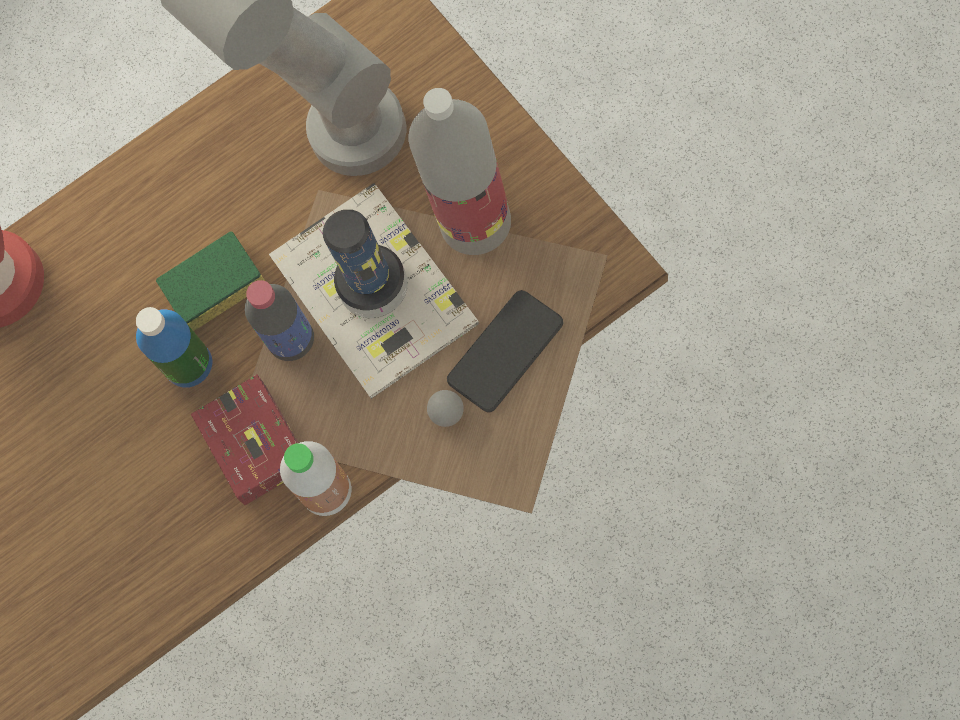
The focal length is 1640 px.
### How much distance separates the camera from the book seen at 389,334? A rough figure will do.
196cm

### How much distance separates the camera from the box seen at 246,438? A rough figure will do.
191cm

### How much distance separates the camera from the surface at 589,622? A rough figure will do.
264cm

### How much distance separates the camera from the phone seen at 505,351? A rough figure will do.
194cm

